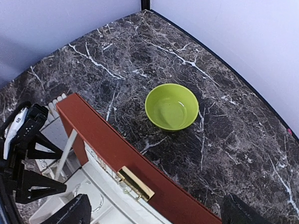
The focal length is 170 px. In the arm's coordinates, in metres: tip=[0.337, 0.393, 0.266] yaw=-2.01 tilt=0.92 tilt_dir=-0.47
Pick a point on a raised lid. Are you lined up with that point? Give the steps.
Raised lid: pixel (112, 145)
Spot straight below the gripper: (154, 204)
Error right in the picture ≈ -0.036 m
Error up in the picture ≈ 0.048 m
Picture right, in the arm's axes = (cos(yaw), sin(yaw)) = (cos(-2.01), sin(-2.01)) = (-0.425, -0.905)
Picture up, in the arm's axes = (-sin(yaw), cos(yaw)) = (0.905, -0.425)
Move = error right · picture right + error up · picture up = -0.036 · (-0.425, -0.905) + 0.048 · (0.905, -0.425) = (0.059, 0.012) m
New position = tip + move = (0.337, 0.393) + (0.059, 0.012) = (0.396, 0.405) m
Length of the move = √(0.059² + 0.012²) = 0.060 m
Lined up (within 0.02 m)? 0.060 ≥ 0.02, so no
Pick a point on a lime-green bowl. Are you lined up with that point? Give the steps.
Lime-green bowl: pixel (172, 106)
Spot straight below the gripper: (154, 204)
Error right in the picture ≈ 0.048 m
Error up in the picture ≈ 0.209 m
Picture right, in the arm's axes = (cos(yaw), sin(yaw)) = (cos(-2.01), sin(-2.01)) = (-0.425, -0.905)
Picture up, in the arm's axes = (-sin(yaw), cos(yaw)) = (0.905, -0.425)
Move = error right · picture right + error up · picture up = 0.048 · (-0.425, -0.905) + 0.209 · (0.905, -0.425) = (0.169, -0.132) m
New position = tip + move = (0.337, 0.393) + (0.169, -0.132) = (0.506, 0.261) m
Length of the move = √(0.169² + (-0.132)²) = 0.214 m
Lined up (within 0.02 m)? 0.214 ≥ 0.02, so no
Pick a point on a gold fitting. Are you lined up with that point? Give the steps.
Gold fitting: pixel (134, 183)
Spot straight below the gripper: (154, 204)
Error right in the picture ≈ -0.015 m
Error up in the picture ≈ 0.016 m
Picture right, in the arm's axes = (cos(yaw), sin(yaw)) = (cos(-2.01), sin(-2.01)) = (-0.425, -0.905)
Picture up, in the arm's axes = (-sin(yaw), cos(yaw)) = (0.905, -0.425)
Move = error right · picture right + error up · picture up = -0.015 · (-0.425, -0.905) + 0.016 · (0.905, -0.425) = (0.021, 0.007) m
New position = tip + move = (0.337, 0.393) + (0.021, 0.007) = (0.358, 0.400) m
Length of the move = √(0.021² + 0.007²) = 0.022 m
Lined up (within 0.02 m)? 0.022 ≥ 0.02, so no
